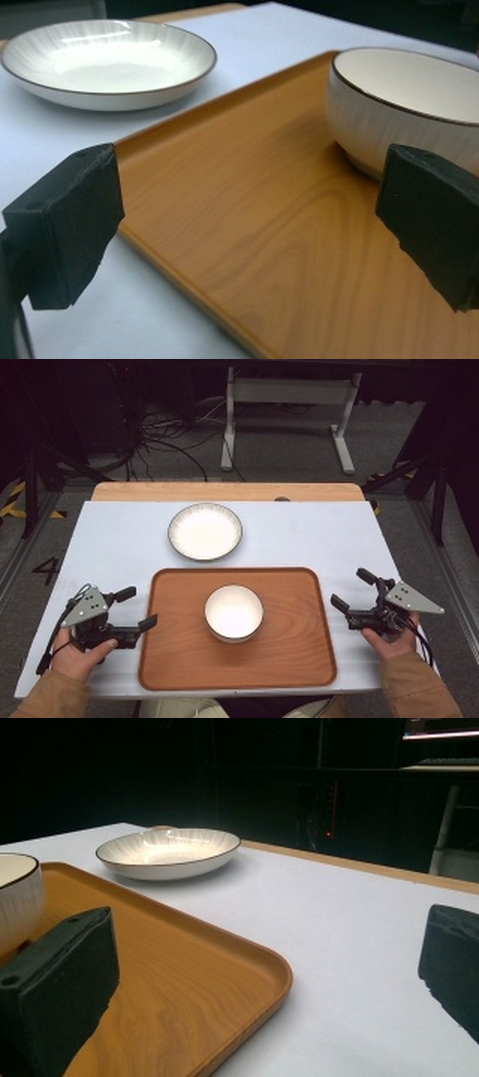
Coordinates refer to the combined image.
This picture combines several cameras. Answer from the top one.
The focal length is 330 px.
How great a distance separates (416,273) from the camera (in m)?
0.17

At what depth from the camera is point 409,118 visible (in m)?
0.17

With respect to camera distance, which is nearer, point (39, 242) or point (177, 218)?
point (39, 242)

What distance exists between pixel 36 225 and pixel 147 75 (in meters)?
0.28

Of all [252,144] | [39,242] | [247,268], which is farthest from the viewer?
[252,144]

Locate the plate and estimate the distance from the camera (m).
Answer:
[109,63], 0.323 m

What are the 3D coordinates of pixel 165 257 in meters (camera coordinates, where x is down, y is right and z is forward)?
(0.037, -0.035, 0.153)

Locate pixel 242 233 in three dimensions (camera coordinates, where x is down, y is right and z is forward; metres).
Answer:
(0.029, 0.002, 0.172)

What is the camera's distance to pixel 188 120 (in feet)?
0.81

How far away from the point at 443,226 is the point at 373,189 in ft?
0.46

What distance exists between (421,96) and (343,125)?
0.08 meters

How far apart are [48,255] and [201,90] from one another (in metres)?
0.27

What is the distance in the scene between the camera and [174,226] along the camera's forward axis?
0.17m

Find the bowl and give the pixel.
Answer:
(425, 105)

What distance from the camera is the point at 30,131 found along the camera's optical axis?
225mm

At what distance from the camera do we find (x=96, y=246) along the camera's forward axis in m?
0.08

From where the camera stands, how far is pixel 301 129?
26.8 centimetres

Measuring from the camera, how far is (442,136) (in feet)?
0.56

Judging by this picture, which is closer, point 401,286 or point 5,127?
point 401,286
